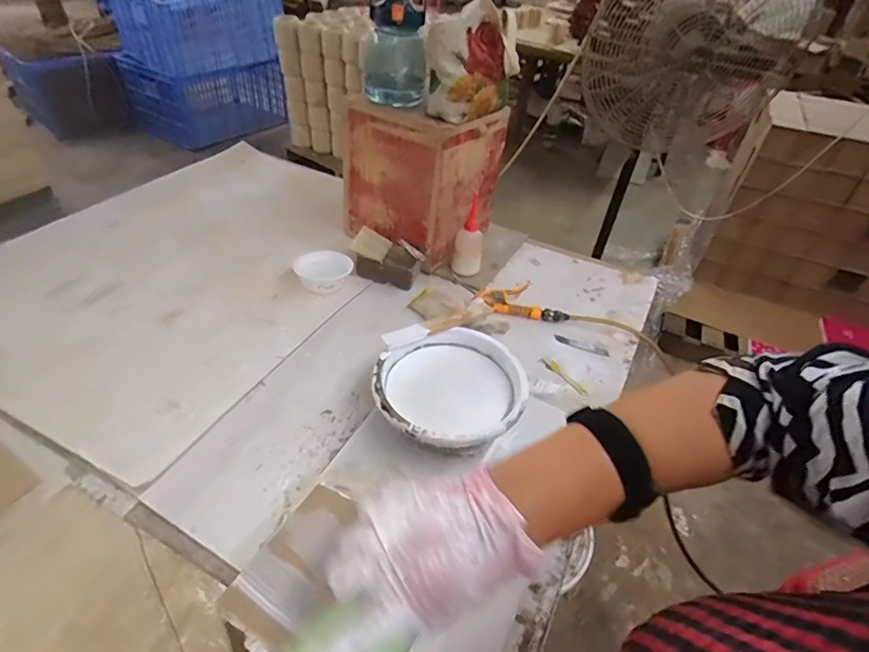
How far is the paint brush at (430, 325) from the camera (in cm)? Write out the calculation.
Edge pixels: (385, 345), (487, 305)
Physical span across the line of sight ≈ 17.9 cm
Span in the image = sqrt((487 - 385)^2 + (345 - 305)^2) = 110 px
Focal length ≈ 480 px
Depth = focal length * physical span / span in the image = 480 * 17.9 / 110 = 78.1 cm
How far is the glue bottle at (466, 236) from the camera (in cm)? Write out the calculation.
Edge pixels: (476, 192), (467, 276)
Physical span across the line of sight ≈ 18.1 cm
Span in the image = sqrt((476 - 467)^2 + (276 - 192)^2) = 84 px
Depth = focal length * physical span / span in the image = 480 * 18.1 / 84 = 103.4 cm
